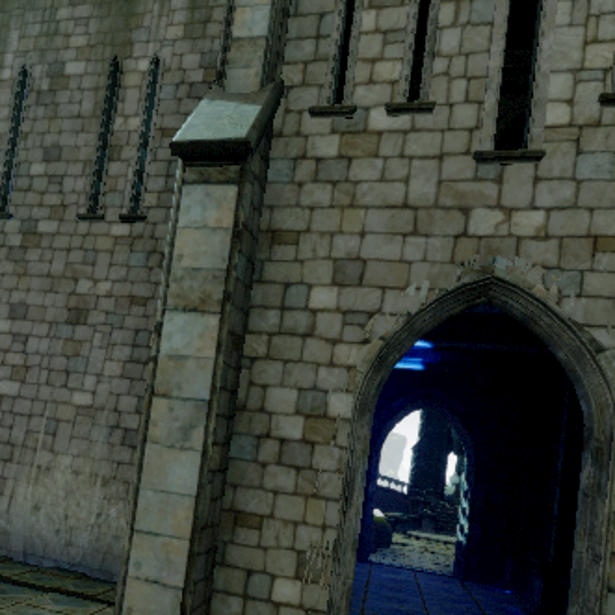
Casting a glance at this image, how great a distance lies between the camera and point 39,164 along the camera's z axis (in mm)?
13068

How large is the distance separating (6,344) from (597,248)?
408 inches

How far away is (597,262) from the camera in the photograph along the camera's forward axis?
753 centimetres

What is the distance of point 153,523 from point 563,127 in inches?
260

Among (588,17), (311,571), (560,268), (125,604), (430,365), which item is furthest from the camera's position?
(430,365)

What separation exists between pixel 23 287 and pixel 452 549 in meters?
22.3

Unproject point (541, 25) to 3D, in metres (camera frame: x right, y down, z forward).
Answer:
(2.66, -3.24, 8.46)

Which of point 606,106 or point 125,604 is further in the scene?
point 606,106

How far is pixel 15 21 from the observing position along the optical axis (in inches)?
558

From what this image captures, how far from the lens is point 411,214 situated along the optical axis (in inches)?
314

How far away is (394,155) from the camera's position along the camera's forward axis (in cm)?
821

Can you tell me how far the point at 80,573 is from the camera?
9.57 meters

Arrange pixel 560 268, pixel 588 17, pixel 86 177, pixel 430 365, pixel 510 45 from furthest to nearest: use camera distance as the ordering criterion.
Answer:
1. pixel 430 365
2. pixel 510 45
3. pixel 86 177
4. pixel 588 17
5. pixel 560 268

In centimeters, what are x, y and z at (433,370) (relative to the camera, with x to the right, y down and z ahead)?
(350, 196, 1794)

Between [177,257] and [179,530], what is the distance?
3177mm

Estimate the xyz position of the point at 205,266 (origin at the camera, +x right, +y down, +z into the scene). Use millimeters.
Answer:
(-1222, -442, 7002)

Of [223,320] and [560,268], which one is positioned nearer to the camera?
[223,320]

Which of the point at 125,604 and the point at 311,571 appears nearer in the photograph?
the point at 125,604

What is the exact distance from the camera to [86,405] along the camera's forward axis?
429 inches

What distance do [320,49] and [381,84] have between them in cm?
100

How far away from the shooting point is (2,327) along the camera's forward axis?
11.8 meters

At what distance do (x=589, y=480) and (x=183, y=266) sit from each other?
521 centimetres

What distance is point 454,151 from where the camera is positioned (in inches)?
320
